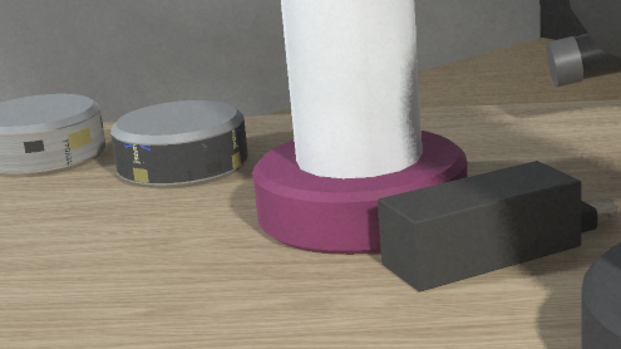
Operator: What is the distance between the box at 479,224 and the can at 38,134, measured point to point? Reply in plain English.
Robot: Straight line: 0.332 m.
Operator: From this vantage point, how far off is the box at 479,224? Reply in plain English.
Robot: About 0.546 m from the camera.
Operator: distance the spot at pixel 583,260 and the spot at pixel 269,227
Reply in plain English.
Robot: The distance is about 0.170 m.
Operator: how far away is the spot at pixel 483,160 from the spot at pixel 389,257
Reply in plain English.
Robot: I get 0.175 m.
Operator: Camera-to-can at 38,134 range? Reply in plain English.
Robot: Estimated at 0.748 m.
